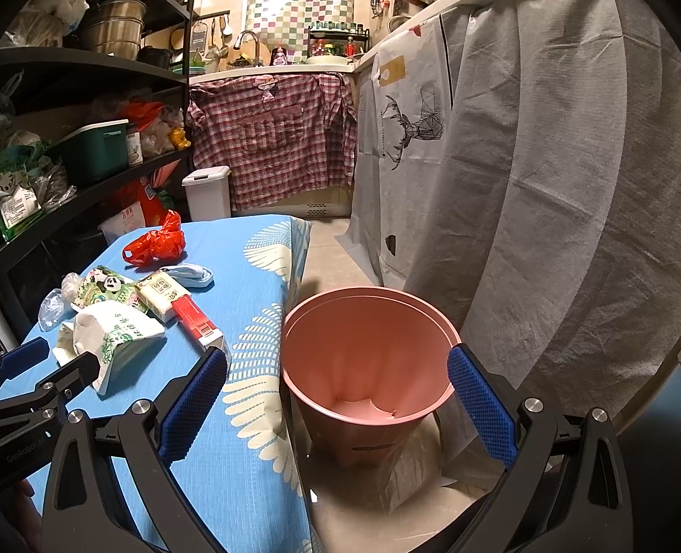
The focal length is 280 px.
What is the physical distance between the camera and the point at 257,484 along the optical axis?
15.9 cm

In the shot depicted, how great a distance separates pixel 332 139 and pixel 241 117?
1.489 feet

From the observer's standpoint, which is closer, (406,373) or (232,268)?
(232,268)

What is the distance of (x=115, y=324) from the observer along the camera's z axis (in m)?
0.221

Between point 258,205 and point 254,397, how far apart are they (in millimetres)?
1222

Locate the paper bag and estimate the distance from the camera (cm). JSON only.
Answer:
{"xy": [113, 338], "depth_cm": 20.3}

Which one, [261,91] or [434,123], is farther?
[261,91]

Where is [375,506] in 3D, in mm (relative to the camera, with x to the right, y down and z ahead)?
(67, 430, 375)

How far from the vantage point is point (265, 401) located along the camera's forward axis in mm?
226

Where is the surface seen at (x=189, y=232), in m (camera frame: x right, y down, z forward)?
(-0.343, -0.099, 0.553)

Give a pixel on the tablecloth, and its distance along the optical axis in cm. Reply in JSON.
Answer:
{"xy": [247, 293], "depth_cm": 37.0}

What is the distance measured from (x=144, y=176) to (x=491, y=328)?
1178mm

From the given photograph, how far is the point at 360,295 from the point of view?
454 mm

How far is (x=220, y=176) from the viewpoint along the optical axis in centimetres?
102.0

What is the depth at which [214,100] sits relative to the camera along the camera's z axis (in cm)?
99.4

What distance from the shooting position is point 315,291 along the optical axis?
92.1cm

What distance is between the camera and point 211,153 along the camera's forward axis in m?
1.133

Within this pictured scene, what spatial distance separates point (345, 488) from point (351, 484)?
0.051 feet

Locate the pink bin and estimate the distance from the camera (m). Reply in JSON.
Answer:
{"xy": [368, 338], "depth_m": 0.482}

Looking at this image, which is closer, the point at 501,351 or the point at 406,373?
the point at 501,351
